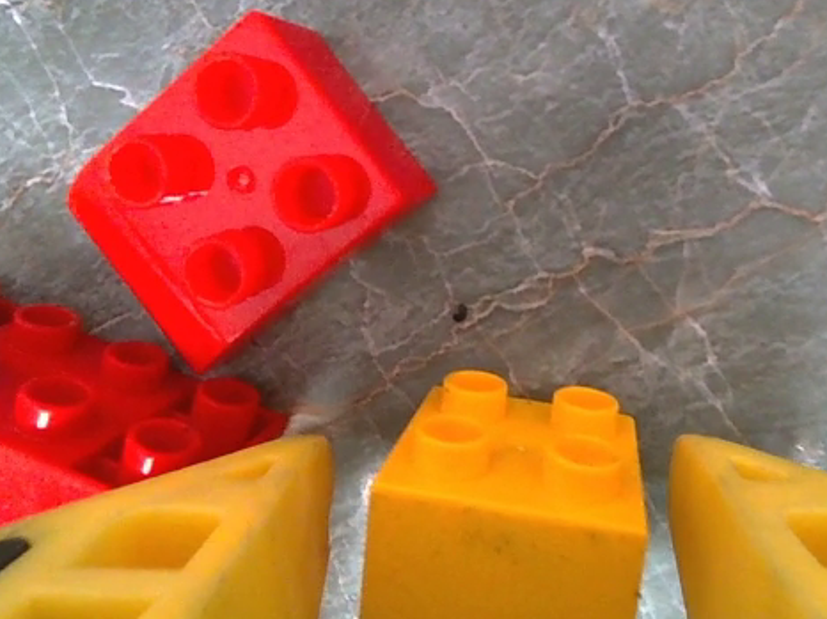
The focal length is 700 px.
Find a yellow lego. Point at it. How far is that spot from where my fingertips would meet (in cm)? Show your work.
Where the fingertips would meet: at (505, 469), depth ≈ 9.3 cm
Yellow lego: at (506, 472), depth ≈ 8.1 cm
Ahead = object depth - fingertip depth = 8.1 - 9.3 = -1.2 cm
Right of the fingertips ≈ 0.0 cm
Down from the fingertips ≈ -0.4 cm
Total distance = √(ahead² + right² + down²) = √((-1.2)² + 0.0² + (-0.4)²) = 1.3 cm
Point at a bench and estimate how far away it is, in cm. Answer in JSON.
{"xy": [726, 55], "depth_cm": 9.8}
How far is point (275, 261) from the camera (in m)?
0.09
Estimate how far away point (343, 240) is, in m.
0.09
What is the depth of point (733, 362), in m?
0.10
